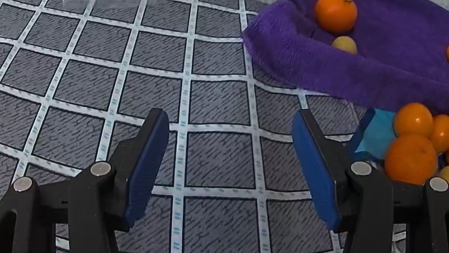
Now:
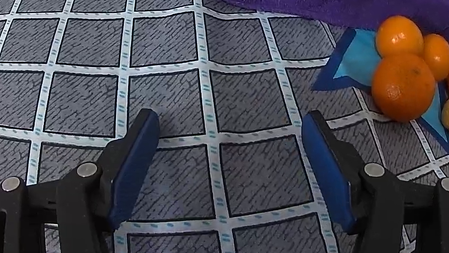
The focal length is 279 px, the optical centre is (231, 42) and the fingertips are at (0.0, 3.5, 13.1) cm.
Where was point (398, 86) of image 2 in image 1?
[407, 162]
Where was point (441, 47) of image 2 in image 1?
[446, 125]
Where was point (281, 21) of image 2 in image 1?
[316, 98]
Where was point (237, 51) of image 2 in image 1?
[280, 122]
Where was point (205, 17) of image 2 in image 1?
[255, 88]
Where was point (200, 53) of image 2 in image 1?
[252, 119]
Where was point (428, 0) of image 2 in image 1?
[438, 88]
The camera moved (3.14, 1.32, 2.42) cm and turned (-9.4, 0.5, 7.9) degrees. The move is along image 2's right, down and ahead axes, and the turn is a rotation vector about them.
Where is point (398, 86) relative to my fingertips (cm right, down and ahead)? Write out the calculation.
Same point in image 1: (407, 162)
Lens distortion: too large to triangulate
Estimated depth: about 12.6 cm
Right of the camera: about 8.8 cm
Down from the camera: about 2.3 cm
From the fingertips = (right, down, depth) - fingertips = (8.8, 2.3, 12.6) - (0.0, 3.5, 13.1) = (8.8, -1.2, -0.5) cm
Would the fingertips close on that exact spot? no
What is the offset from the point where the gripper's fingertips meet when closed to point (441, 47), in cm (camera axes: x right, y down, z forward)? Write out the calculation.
Same point in image 1: (446, 125)
Lens distortion: too large to triangulate
Estimated depth: about 15.0 cm
Right of the camera: about 14.3 cm
Down from the camera: about 0.3 cm
From the fingertips = (right, down, depth) - fingertips = (14.3, 0.3, 15.0) - (0.0, 3.5, 13.1) = (14.3, -3.2, 1.9) cm
Would the fingertips close on that exact spot? no
